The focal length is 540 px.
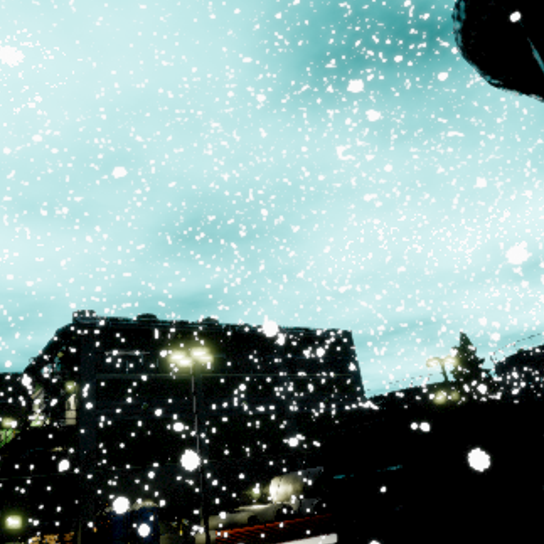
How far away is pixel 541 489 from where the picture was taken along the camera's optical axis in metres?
11.6

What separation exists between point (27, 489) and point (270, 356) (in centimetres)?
2026

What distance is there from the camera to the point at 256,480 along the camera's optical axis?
40.1 meters

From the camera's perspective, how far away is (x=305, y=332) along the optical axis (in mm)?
45886

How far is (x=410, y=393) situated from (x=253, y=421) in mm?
32970

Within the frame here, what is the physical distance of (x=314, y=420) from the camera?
43093 mm

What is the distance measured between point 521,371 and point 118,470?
41.1 metres

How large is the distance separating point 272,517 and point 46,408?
20.8 meters

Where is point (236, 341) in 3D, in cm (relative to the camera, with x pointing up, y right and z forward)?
(-528, -295, 4234)

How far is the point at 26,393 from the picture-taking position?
48028mm

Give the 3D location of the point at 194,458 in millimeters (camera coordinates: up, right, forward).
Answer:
(-1687, -730, 5017)

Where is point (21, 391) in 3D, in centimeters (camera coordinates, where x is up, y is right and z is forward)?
(-1068, -2271, 4783)

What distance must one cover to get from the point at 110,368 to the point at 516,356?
41140mm

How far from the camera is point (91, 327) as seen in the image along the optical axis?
116 ft

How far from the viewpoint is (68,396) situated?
37763mm

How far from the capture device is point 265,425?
42190 mm

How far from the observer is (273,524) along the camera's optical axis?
29379 millimetres
